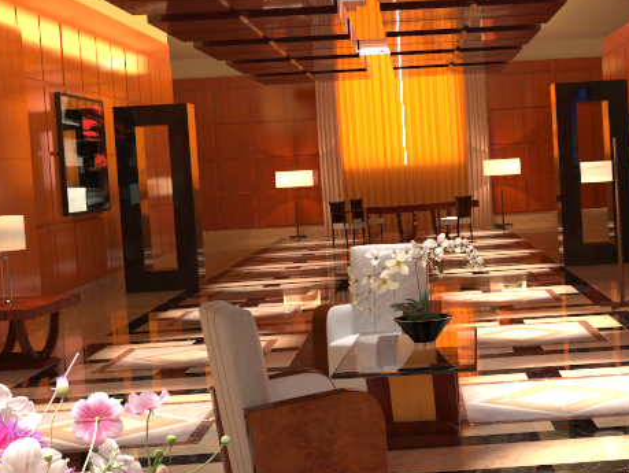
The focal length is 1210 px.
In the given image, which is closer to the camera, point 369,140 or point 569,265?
point 569,265

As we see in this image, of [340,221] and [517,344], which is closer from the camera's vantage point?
[517,344]

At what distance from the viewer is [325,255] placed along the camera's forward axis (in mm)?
21449

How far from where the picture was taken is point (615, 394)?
744cm

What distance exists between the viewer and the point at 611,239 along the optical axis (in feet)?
53.8

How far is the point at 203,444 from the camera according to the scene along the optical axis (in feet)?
22.9

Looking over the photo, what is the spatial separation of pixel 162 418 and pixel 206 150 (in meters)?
20.7

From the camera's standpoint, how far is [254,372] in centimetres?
496

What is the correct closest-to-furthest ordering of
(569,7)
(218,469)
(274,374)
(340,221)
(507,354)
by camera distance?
1. (274,374)
2. (218,469)
3. (507,354)
4. (569,7)
5. (340,221)

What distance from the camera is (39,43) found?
14150 millimetres

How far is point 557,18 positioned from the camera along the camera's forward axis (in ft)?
76.1

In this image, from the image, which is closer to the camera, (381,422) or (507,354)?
(381,422)

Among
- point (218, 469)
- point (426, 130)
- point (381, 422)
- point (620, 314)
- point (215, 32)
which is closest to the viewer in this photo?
point (381, 422)

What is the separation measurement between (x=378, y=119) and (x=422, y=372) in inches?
871

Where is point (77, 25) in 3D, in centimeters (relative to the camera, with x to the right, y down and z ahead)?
(-297, -268, 1588)

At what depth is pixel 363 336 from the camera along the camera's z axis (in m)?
7.34

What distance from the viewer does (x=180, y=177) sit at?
16.6 meters

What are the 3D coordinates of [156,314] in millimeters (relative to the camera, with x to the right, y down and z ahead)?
(-1736, 870, 13881)

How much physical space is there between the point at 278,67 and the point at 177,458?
14839 millimetres

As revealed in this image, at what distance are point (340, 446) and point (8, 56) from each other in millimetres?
8676

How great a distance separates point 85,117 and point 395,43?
4648mm

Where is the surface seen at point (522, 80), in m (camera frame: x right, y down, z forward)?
(4.77, -3.59, 27.52)

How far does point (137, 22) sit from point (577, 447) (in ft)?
47.8
